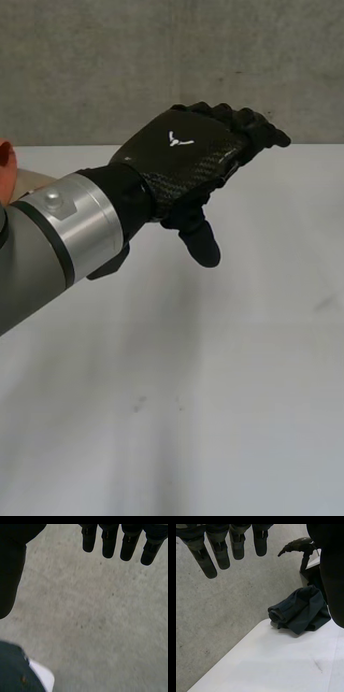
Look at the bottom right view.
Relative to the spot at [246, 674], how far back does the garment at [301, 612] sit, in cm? 7.7
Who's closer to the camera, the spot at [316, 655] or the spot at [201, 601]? spot at [316, 655]
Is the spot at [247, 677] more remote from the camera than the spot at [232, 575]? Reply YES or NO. NO
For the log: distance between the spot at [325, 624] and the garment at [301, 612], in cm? 10.3
